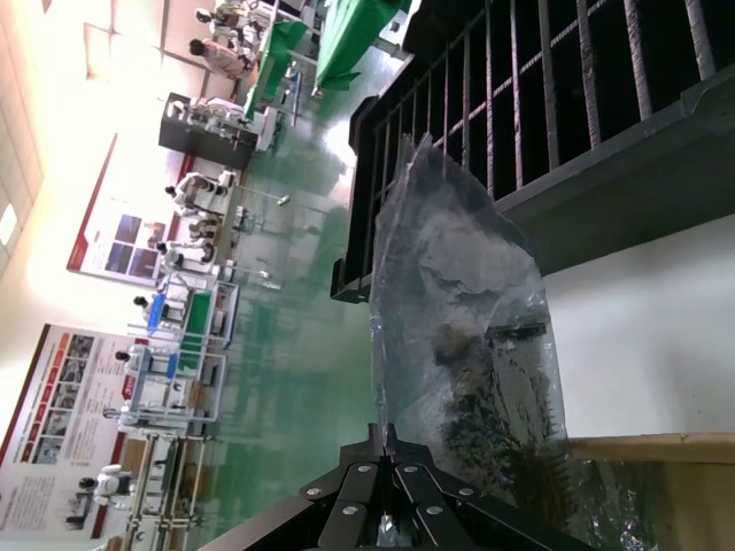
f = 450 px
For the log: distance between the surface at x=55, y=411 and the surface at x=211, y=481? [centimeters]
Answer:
273
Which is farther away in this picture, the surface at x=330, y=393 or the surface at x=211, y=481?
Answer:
surface at x=211, y=481
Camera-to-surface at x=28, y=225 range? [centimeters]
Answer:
696
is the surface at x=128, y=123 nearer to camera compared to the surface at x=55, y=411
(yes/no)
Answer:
no
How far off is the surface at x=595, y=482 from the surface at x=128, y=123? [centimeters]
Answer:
918
